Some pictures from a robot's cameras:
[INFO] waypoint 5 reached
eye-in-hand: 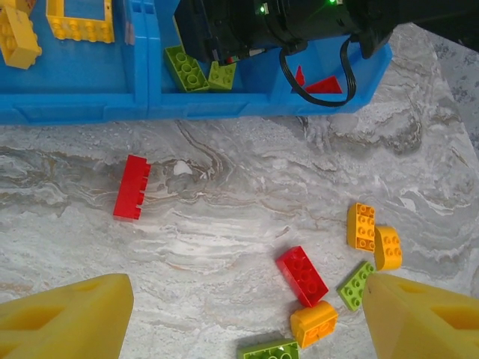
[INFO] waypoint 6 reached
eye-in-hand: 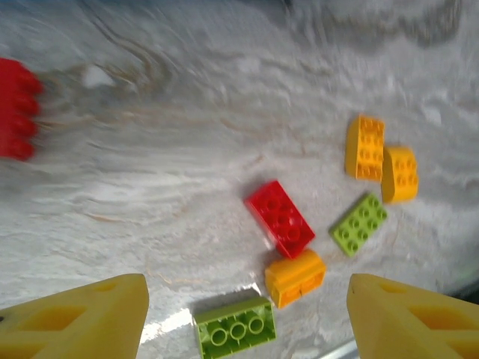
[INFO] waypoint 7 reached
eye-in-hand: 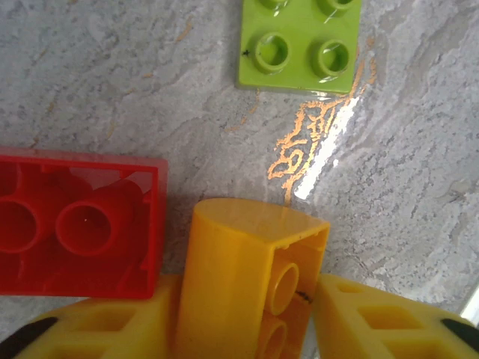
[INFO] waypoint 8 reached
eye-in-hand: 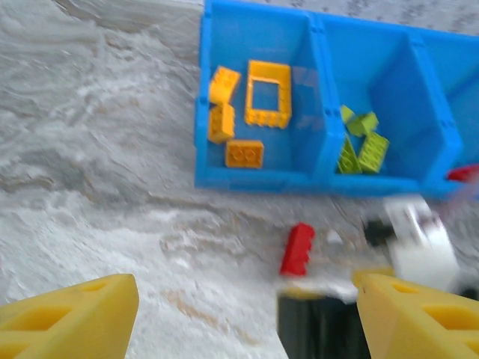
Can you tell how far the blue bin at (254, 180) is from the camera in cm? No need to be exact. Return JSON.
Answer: {"result_cm": 35}
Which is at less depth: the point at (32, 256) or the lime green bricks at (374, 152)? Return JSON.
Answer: {"result": "point at (32, 256)"}
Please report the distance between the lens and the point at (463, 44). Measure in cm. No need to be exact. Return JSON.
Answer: {"result_cm": 44}
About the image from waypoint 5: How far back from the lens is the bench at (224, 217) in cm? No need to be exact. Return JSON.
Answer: {"result_cm": 35}
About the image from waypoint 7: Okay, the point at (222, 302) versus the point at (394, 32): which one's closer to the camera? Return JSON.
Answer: {"result": "point at (222, 302)"}
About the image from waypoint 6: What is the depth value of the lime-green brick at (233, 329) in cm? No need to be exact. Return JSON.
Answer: {"result_cm": 24}
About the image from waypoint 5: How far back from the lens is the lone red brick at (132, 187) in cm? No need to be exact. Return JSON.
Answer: {"result_cm": 29}
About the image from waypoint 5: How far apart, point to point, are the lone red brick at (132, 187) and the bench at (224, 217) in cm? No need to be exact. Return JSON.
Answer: {"result_cm": 11}
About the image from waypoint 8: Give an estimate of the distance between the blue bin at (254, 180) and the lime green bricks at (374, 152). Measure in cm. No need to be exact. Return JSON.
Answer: {"result_cm": 20}
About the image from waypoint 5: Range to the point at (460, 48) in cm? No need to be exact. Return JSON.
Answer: {"result_cm": 64}
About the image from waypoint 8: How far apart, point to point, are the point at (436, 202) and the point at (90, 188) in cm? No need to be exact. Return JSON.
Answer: {"result_cm": 50}
